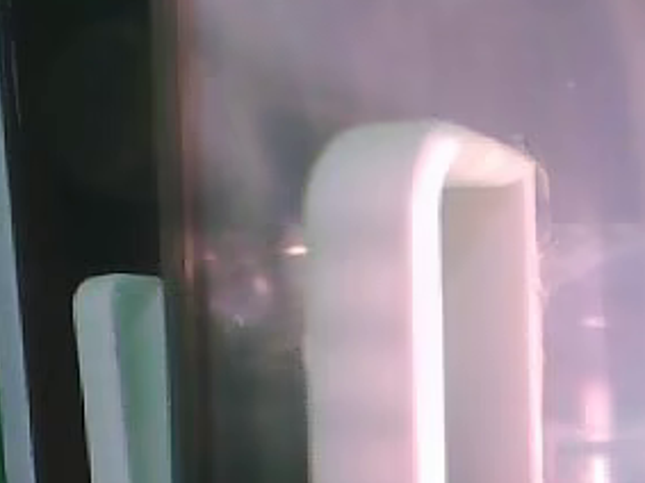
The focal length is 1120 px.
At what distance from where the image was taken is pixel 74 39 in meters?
0.375

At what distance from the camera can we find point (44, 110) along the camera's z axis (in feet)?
1.235

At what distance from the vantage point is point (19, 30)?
0.385m

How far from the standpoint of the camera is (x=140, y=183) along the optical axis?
357 millimetres

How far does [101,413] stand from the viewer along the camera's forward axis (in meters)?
0.340

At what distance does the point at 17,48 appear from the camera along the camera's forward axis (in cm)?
38.5

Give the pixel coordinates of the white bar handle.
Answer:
(402,377)

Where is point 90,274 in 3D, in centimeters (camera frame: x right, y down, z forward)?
(-7.4, 1.1, 35.9)

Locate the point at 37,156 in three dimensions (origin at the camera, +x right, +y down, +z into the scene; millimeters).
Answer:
(-93, -28, 375)

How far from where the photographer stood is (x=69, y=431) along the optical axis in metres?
0.354

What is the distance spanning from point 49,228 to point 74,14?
7.1 centimetres

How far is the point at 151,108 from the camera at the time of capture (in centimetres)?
35.7
